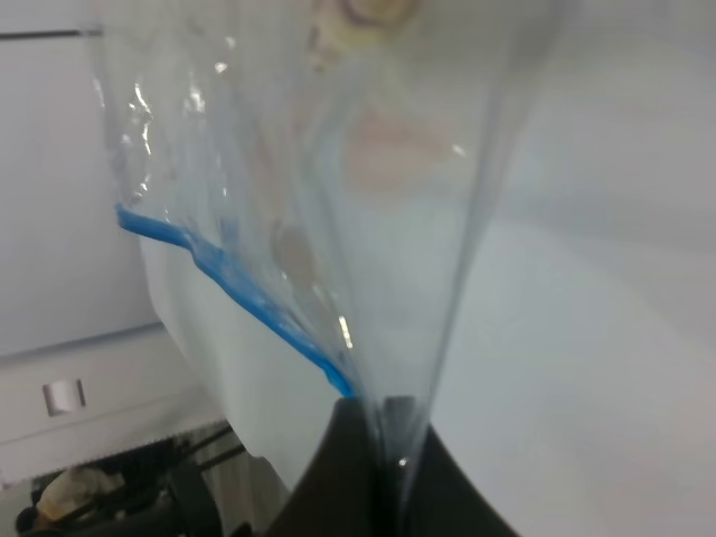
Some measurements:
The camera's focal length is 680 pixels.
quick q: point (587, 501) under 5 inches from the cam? No.
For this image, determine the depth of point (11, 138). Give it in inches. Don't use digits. Thirty-two inches.
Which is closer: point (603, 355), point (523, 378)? Point (603, 355).
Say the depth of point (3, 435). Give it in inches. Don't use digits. Fifty-five inches.
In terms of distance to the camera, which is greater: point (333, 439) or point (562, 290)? Point (562, 290).
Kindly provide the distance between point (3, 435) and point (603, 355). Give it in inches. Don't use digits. Fifty-eight inches.
